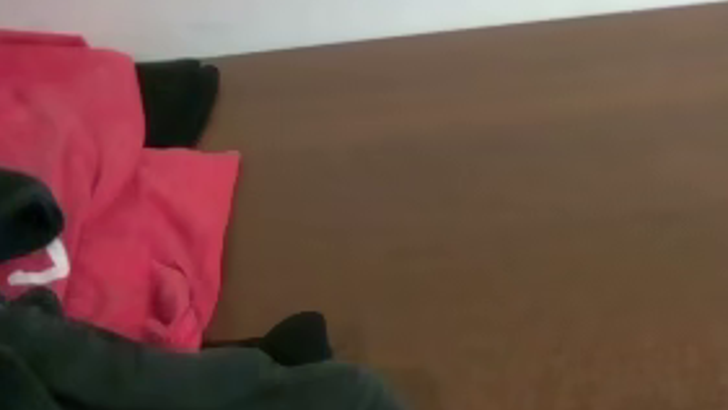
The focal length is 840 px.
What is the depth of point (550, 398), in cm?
31.9
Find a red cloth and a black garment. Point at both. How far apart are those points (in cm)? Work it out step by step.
Red cloth: at (16, 97), depth ≈ 52.0 cm
Black garment: at (180, 84), depth ≈ 55.7 cm
Offset in the image plane ≈ 9.3 cm
Depth offset = 55.7 - 52.0 = 3.7 cm
Distance = √(offset in the image plane² + depth offset²) = √(9.3² + 3.7²) = 10.0 cm
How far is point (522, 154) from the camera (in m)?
0.475
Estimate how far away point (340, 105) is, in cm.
53.8
